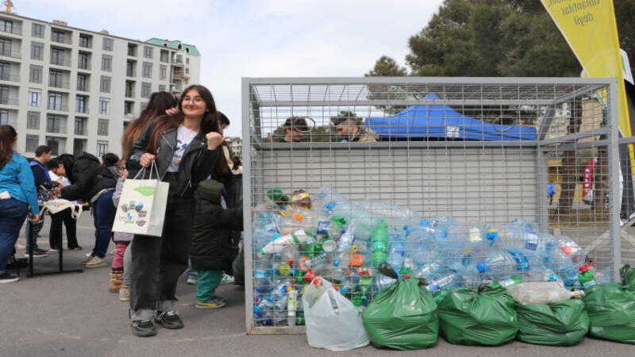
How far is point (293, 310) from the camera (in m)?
3.578
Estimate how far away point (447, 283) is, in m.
3.715
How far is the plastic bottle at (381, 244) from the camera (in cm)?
367.4
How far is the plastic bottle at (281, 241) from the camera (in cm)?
357.4
